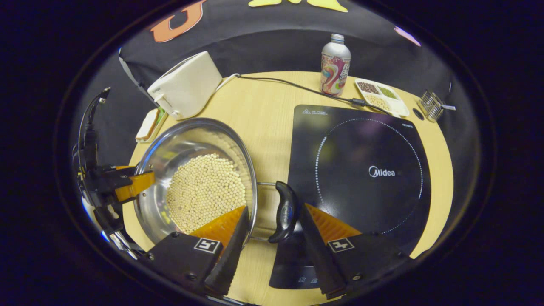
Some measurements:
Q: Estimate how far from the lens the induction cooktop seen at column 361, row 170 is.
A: 16.9 centimeters
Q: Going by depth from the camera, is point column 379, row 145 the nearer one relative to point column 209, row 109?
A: yes
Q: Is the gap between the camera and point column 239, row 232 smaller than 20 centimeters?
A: yes
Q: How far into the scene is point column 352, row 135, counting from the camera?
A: 19.7 centimeters
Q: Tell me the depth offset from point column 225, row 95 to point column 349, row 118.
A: -16.0 centimeters
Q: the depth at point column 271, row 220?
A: 19.3 centimeters
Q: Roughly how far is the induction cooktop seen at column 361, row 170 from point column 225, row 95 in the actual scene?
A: 42.0 centimeters
